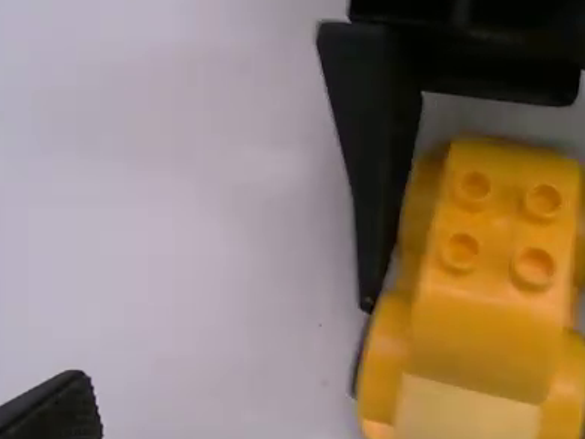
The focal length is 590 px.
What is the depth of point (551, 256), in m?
0.140
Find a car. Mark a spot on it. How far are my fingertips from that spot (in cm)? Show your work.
Where the fingertips would meet: at (379, 400), depth ≈ 9.5 cm
Car: at (491, 312), depth ≈ 13.8 cm
Ahead = object depth - fingertip depth = 13.8 - 9.5 = 4.3 cm
Right of the fingertips ≈ 2.7 cm
Down from the fingertips ≈ -0.5 cm
Total distance = √(ahead² + right² + down²) = √(4.3² + 2.7² + (-0.5)²) = 5.1 cm
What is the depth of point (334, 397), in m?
0.176
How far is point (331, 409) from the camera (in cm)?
17.5
